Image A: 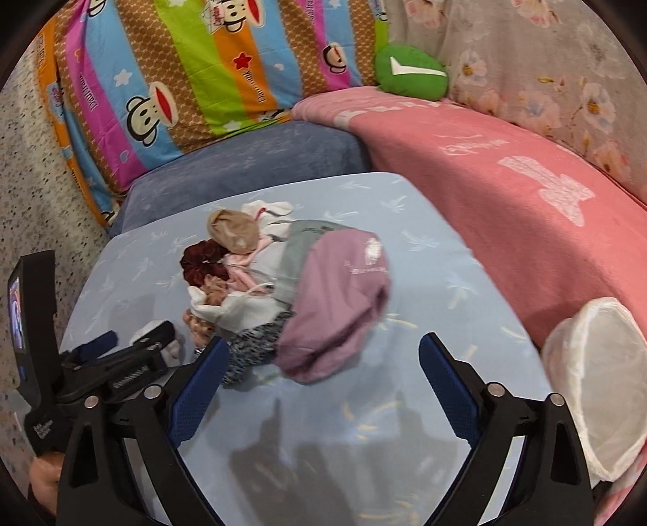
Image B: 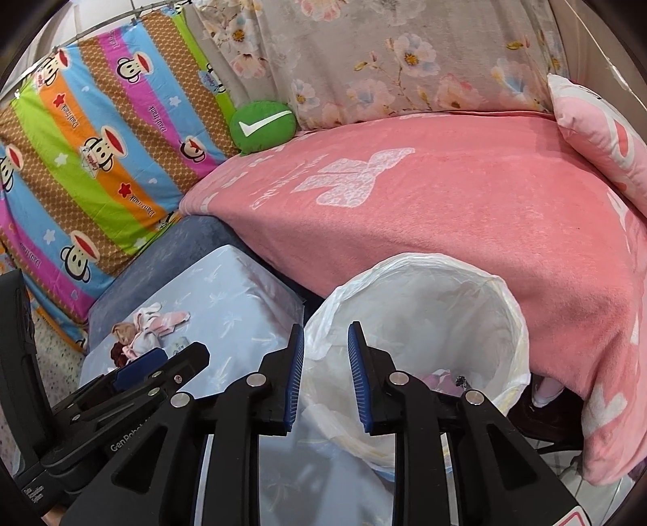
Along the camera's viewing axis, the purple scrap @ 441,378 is 34 centimetres out.
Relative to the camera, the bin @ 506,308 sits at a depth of 22 centimetres.
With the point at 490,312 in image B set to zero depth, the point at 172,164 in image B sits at 67 centimetres.
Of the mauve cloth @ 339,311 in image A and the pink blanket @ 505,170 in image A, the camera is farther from the pink blanket.
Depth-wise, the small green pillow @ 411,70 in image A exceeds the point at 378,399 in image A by 62 centimetres.
